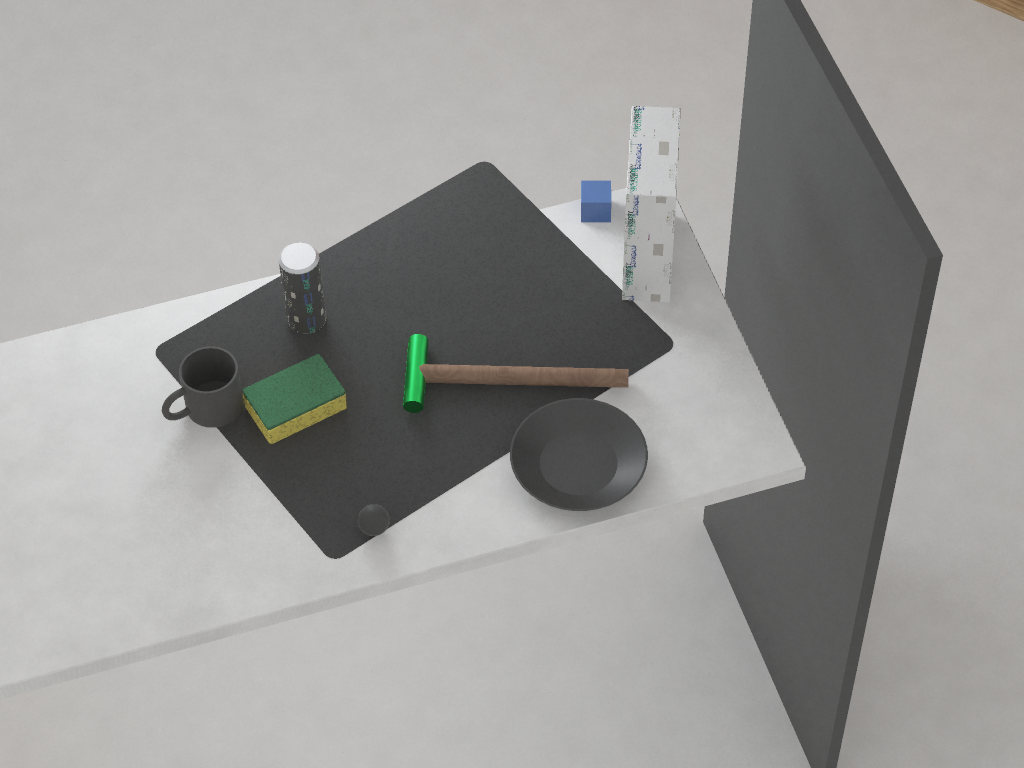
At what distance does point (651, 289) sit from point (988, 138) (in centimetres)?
168.7

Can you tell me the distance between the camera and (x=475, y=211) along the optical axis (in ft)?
10.814

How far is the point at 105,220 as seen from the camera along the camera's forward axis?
14.910 feet

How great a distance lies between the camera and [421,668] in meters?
3.944

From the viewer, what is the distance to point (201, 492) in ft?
9.901

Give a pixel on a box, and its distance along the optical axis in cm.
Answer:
(650,203), 303.6 cm

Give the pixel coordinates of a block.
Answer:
[595, 200]

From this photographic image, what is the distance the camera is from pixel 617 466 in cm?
302.9

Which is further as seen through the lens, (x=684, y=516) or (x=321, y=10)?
(x=321, y=10)

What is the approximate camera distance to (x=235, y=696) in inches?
154.17

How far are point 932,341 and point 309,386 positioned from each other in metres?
1.644

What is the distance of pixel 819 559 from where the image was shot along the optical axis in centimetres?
347.5

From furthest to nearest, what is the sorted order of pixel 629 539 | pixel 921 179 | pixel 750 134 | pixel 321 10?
pixel 321 10
pixel 921 179
pixel 629 539
pixel 750 134

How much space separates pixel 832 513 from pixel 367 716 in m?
0.948

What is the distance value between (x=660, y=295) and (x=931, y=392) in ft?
4.044

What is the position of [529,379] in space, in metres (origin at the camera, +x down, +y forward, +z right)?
(-0.006, 3.095, 0.023)

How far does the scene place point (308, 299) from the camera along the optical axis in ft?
10.198

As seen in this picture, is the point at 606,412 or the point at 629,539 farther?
the point at 629,539

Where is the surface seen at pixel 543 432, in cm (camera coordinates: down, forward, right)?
(6.3, 305.6, 4.1)
